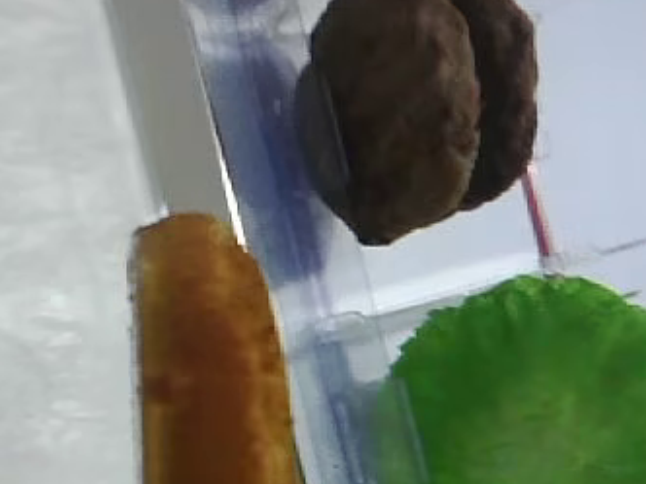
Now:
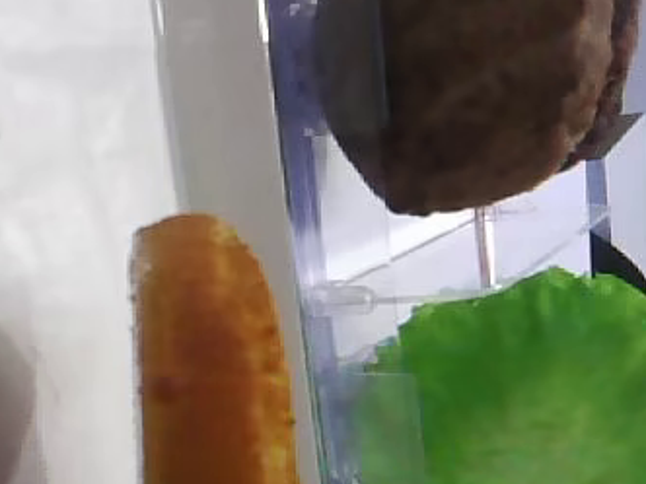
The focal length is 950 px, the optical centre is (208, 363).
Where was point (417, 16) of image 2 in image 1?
[351, 90]
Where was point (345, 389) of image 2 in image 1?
[360, 405]
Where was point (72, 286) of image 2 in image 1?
[67, 302]
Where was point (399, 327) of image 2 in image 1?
[399, 347]
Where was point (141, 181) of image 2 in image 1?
[127, 231]
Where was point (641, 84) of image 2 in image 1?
out of view
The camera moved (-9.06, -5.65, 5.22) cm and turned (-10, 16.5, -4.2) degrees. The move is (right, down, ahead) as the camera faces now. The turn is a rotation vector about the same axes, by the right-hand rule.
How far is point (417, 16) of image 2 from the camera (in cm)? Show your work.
Same point in image 1: (351, 90)
Lens distortion: small
With the camera's turn undone = (351, 90) rotated by (10, -16.5, 4.2) degrees = (103, -98)
Shift in x = 103 - 417 = -314 px
Pixels from centre = 103 - 208 = -105 px
Depth = (focal length · move right - pixels from centre · move ahead) / shift = (950 · (-9.06) - (-105) · 5.22) / (-314) = (-8607 - (-548.1)) / (-314) = -8058.9 / (-314) = 25.7 cm
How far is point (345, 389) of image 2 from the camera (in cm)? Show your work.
Same point in image 1: (360, 405)
Lens distortion: small
With the camera's turn undone = (360, 405) rotated by (10, -16.5, 4.2) degrees = (87, 239)
Shift in x = 87 - 345 = -258 px
Pixels from centre = 87 - 208 = -121 px
Depth = (focal length · move right - pixels from centre · move ahead) / shift = (950 · (-9.06) - (-121) · 5.22) / (-258) = (-8607 - (-631.62)) / (-258) = -7975.38 / (-258) = 30.9 cm
